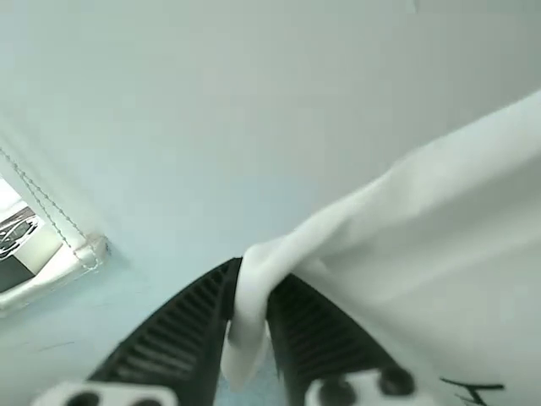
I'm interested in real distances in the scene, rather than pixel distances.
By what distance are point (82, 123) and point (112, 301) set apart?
1.164 ft

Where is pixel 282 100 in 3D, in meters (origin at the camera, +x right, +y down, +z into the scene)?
(0.016, -0.120, 0.444)

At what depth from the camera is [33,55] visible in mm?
451

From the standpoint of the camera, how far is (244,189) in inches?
20.44

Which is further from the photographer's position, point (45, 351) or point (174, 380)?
point (45, 351)

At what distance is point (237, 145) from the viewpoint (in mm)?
483

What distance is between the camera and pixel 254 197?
0.525m

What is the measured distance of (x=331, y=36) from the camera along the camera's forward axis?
15.80 inches

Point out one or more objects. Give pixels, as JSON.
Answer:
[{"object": "white shirt", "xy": [407, 227]}]

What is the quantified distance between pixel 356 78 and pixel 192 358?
1.290ft

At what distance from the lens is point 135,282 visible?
66.3 centimetres

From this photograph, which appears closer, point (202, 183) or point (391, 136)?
point (391, 136)

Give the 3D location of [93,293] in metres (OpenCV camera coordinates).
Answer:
(-0.320, 0.163, 0.697)

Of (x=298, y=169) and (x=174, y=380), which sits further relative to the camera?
(x=298, y=169)

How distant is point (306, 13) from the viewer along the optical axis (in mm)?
392

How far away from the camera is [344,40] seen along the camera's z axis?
40.2 centimetres

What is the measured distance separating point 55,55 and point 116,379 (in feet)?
1.563

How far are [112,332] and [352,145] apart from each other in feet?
1.988
